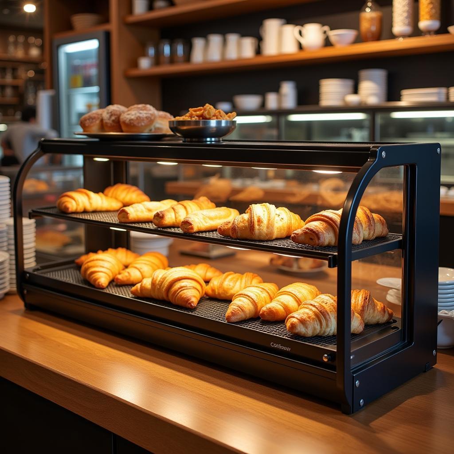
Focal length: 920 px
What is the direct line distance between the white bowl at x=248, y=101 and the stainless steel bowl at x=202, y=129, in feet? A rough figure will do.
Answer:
5
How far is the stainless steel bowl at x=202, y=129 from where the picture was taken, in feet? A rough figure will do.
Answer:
6
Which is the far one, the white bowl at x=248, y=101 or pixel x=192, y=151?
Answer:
white bowl at x=248, y=101
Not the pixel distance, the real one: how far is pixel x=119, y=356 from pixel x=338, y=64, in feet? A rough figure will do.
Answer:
6
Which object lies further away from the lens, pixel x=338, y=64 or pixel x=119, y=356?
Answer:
pixel x=338, y=64
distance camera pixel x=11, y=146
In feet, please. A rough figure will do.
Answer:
14
